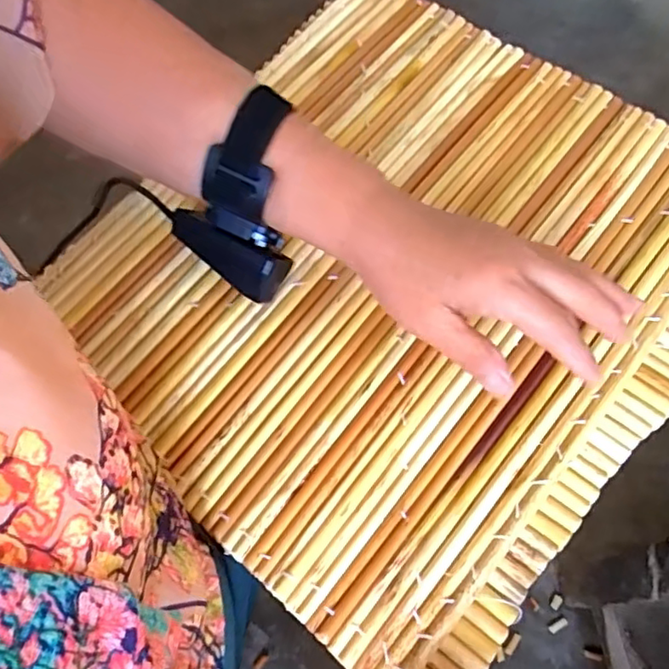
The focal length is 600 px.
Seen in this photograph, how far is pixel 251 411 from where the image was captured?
362 millimetres

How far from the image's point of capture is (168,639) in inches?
8.22

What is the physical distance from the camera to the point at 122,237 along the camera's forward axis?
41.7 cm

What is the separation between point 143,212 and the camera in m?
0.416

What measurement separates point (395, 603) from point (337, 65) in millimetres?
387

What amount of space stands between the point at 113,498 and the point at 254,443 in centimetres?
15.8

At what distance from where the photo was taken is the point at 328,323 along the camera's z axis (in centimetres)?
38.1

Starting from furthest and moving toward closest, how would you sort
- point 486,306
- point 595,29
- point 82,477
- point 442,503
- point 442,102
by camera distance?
point 595,29 > point 442,102 > point 442,503 > point 486,306 > point 82,477

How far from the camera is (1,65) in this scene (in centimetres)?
29.0

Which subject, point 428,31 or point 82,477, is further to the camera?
point 428,31

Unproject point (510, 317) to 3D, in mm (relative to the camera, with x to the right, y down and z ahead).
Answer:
(87, -7, 295)

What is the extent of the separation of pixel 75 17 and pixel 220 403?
0.207 metres

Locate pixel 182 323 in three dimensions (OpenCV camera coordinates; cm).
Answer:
(-9.7, -0.5, 38.9)

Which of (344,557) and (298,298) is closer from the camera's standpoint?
(344,557)

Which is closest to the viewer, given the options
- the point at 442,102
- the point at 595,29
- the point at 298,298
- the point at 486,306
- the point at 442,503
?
the point at 486,306

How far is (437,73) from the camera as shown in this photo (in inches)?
18.32

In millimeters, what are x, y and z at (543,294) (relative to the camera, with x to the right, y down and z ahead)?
(104, -18, 297)

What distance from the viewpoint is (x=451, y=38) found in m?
0.475

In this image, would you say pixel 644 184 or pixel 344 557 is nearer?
pixel 344 557

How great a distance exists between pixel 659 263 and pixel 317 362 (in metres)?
0.226

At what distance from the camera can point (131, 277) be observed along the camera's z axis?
40.7cm

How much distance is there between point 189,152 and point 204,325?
0.111 metres

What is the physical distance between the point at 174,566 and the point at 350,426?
0.134 m
